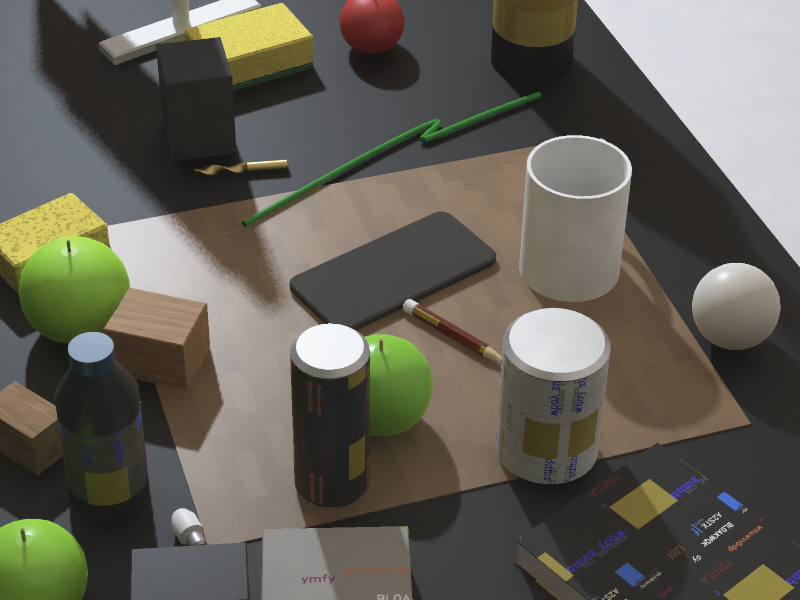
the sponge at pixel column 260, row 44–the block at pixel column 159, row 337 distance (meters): 0.41
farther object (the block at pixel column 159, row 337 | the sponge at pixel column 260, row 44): sponge
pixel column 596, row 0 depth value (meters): 3.08
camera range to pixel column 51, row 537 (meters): 1.19
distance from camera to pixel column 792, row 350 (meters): 1.43
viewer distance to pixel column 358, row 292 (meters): 1.46
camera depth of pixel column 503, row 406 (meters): 1.30
